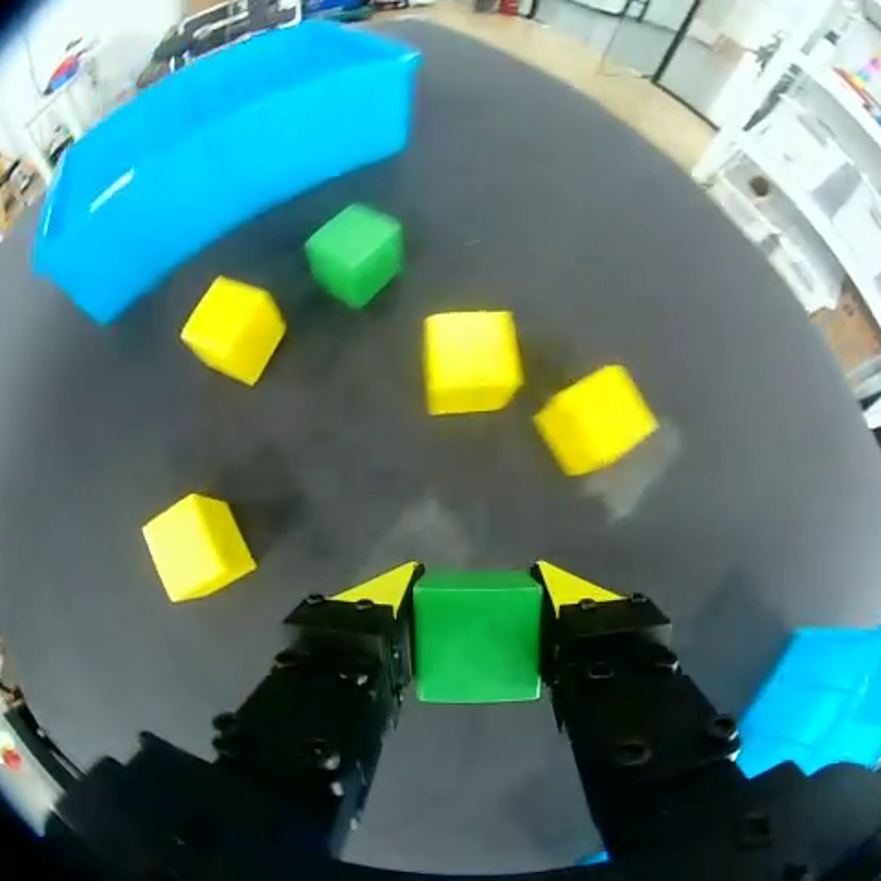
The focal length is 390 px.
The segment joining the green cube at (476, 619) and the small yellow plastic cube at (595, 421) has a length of 8.0 cm.
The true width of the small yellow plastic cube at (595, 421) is 4.2 cm.
